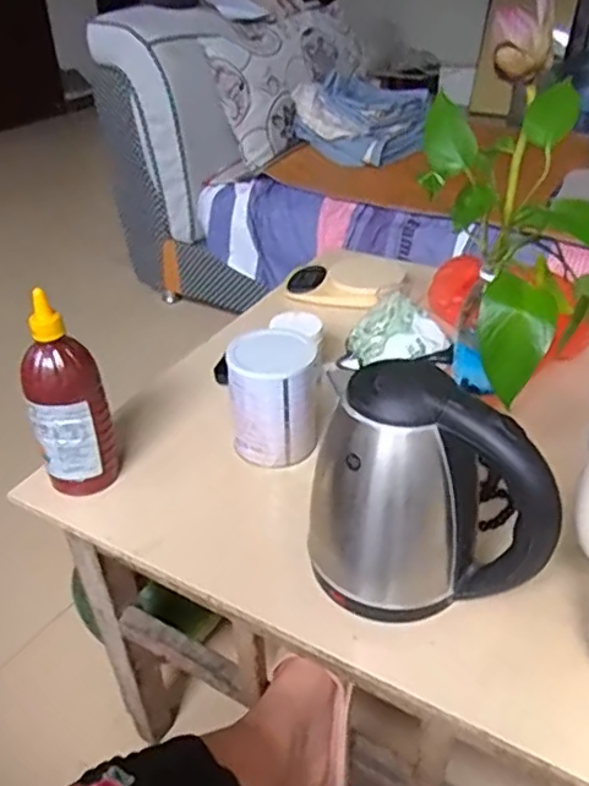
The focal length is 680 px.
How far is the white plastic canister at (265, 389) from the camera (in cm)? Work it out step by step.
Edges: (270, 327), (270, 468)
Real size ≈ 16.5 cm
Apparent size = 468 − 327 = 141 px
Distance = focal length × real size / apparent size = 680 × 16.5 / 141 = 79.6 cm
